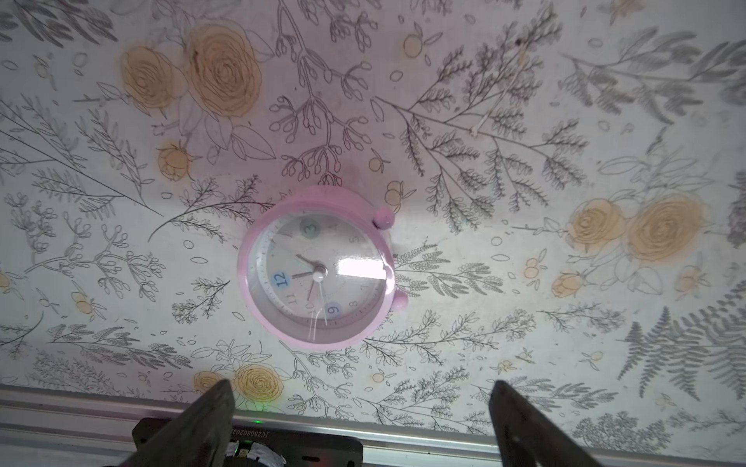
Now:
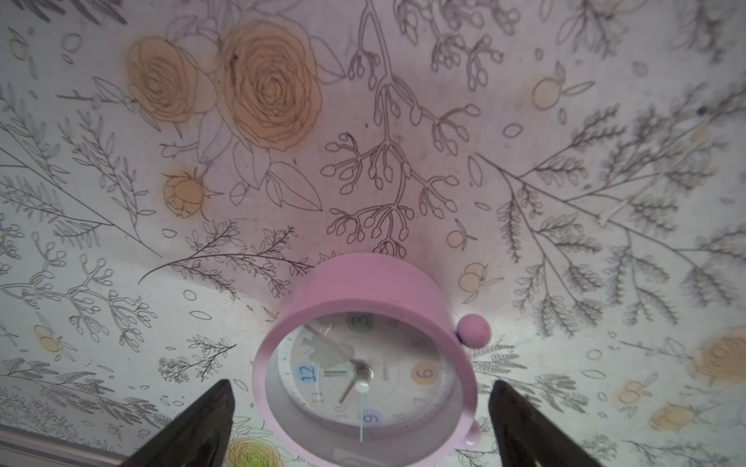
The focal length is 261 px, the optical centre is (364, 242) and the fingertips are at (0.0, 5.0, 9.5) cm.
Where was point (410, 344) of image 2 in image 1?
[348, 241]
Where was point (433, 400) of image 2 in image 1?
[374, 285]
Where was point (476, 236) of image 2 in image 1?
[389, 159]
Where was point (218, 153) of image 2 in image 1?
[194, 126]
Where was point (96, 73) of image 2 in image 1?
[99, 79]
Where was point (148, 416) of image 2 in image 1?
[169, 358]
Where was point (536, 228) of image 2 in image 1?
[429, 146]
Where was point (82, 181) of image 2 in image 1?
[97, 164]
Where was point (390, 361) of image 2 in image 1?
[337, 258]
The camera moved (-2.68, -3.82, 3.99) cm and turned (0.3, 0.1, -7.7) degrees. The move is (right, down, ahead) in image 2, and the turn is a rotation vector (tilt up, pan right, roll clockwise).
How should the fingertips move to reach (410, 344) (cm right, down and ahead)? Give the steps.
Match in image 1: (348, 241)
Lens distortion: small
Without the rotation = (348, 241) rotated by (-0.3, -0.1, 7.7) degrees = (348, 240)
Disparity in y = 240 - 344 = -104 px
Pixels from centre = 240 - 242 = -2 px
Depth = (focal length × move down - pixels from centre × move ahead) / disparity = (261 × (-3.82) - (-2) × 3.99) / (-104) = (-997.02 - (-7.98)) / (-104) = -989.04 / (-104) = 9.5 cm
Right of the camera ≈ 1.7 cm
Down from the camera ≈ 3.5 cm
From the fingertips = (right, down, depth) - fingertips = (1.7, 3.5, 9.5) - (0.0, 5.0, 9.5) = (1.7, -1.5, 0.0) cm
Between the fingers? maybe
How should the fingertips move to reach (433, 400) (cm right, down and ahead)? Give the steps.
Match in image 1: (374, 285)
Lens distortion: small
Without the rotation = (374, 285) rotated by (-0.3, -0.1, 7.7) degrees = (368, 287)
Disparity in y = 287 - 400 = -113 px
Pixels from centre = 287 - 242 = 45 px
Depth = (focal length × move down - pixels from centre × move ahead) / disparity = (261 × (-3.82) - 45 × 3.99) / (-113) = (-997.02 - 179.55) / (-113) = -1176.57 / (-113) = 10.4 cm
Right of the camera ≈ 2.8 cm
Down from the camera ≈ 5.9 cm
From the fingertips = (right, down, depth) - fingertips = (2.8, 5.9, 10.4) - (0.0, 5.0, 9.5) = (2.8, 0.9, 0.9) cm
Between the fingers? maybe
